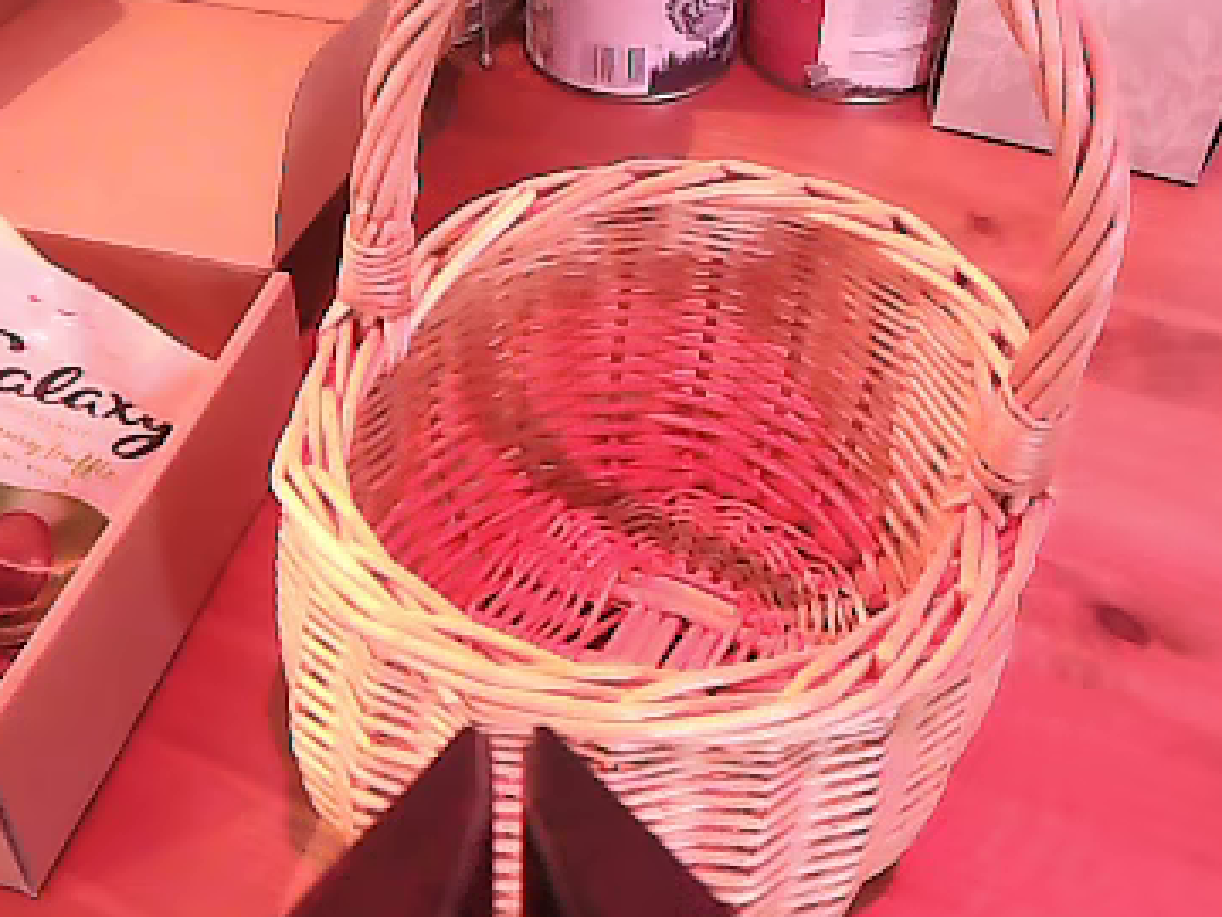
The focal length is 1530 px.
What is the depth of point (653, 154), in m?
0.666
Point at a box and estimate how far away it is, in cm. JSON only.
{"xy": [39, 22], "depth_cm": 65.5}
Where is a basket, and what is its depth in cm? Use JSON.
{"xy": [667, 460], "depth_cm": 49.4}
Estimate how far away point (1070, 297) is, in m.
0.295
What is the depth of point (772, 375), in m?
0.475
